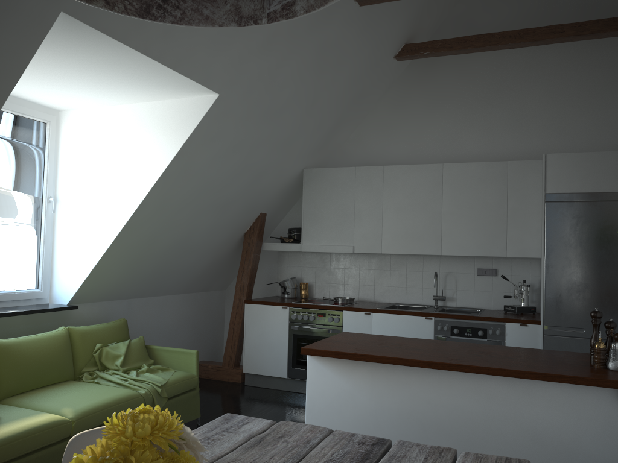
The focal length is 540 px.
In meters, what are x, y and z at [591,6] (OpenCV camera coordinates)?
(2.77, -2.21, 5.25)

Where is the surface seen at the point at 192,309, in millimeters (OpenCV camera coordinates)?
(-1314, 884, 6054)

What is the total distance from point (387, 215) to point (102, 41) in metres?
3.28

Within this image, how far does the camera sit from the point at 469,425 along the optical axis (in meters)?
2.62

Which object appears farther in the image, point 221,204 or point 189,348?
point 189,348

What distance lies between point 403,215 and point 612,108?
2.23 metres

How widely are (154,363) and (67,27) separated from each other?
2.81m

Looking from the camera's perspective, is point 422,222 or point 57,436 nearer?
point 57,436

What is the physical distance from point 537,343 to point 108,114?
13.4 feet

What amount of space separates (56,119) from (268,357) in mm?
3035

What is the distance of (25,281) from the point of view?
24083 millimetres

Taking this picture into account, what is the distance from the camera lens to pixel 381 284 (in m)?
5.93

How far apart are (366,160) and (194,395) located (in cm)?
317

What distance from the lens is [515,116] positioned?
17.9 ft

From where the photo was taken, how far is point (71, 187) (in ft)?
14.6

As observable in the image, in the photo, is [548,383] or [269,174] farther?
[269,174]

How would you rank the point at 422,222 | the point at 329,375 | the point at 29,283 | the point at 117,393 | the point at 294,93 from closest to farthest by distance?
1. the point at 329,375
2. the point at 117,393
3. the point at 294,93
4. the point at 422,222
5. the point at 29,283

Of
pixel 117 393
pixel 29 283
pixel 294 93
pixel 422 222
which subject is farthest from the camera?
pixel 29 283

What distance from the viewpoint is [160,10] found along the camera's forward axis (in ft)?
3.99

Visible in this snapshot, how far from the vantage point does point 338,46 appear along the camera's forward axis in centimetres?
465

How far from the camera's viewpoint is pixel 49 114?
448cm

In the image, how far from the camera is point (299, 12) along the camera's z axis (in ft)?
3.83

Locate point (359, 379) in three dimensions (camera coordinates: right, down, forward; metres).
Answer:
(0.27, 0.79, 2.85)
